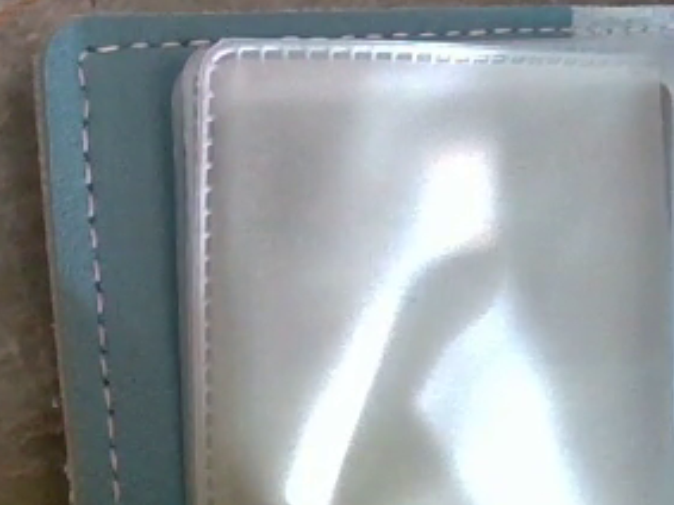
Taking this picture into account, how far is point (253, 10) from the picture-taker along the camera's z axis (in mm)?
98

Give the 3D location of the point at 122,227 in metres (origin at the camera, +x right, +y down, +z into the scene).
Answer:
(-0.021, -0.002, 0.088)

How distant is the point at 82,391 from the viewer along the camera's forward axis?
87 mm

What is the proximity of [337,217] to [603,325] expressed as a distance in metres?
0.035

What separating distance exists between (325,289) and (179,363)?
0.016m

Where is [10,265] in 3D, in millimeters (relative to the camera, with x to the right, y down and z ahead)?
(-32, 1, 87)

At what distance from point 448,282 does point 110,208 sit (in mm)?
36

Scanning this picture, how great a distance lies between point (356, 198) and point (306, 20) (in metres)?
0.019

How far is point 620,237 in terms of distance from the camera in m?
0.110

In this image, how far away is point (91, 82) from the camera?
87mm

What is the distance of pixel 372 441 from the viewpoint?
0.097 metres

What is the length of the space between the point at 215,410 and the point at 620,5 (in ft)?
0.232

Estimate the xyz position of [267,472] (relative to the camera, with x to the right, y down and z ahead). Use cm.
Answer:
(-0.7, 2.2, 9.3)

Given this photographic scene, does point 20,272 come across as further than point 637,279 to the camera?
No

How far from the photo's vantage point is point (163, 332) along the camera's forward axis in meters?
0.089

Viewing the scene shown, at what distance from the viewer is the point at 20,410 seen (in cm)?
8.8

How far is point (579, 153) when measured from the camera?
0.352 feet

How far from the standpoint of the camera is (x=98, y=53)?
0.088m

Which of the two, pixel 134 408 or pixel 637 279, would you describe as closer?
pixel 134 408

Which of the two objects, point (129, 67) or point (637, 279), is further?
point (637, 279)

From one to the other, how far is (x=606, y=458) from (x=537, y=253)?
25mm
